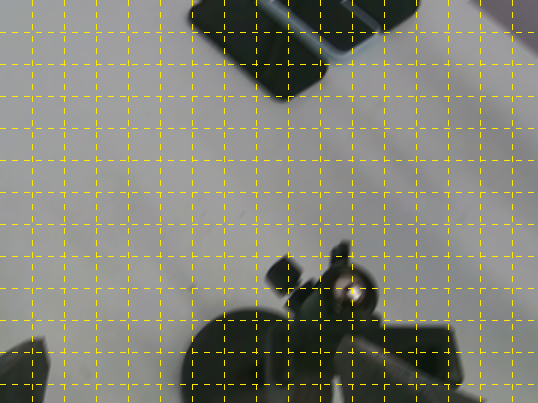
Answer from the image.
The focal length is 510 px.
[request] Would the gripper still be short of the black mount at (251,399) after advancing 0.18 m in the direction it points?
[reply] No.
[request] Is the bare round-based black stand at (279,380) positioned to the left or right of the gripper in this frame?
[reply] Right, judging by the image.
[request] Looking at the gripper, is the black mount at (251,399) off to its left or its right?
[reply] Looks like right.
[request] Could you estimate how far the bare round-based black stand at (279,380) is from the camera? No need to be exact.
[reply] Roughly 0.20 m.
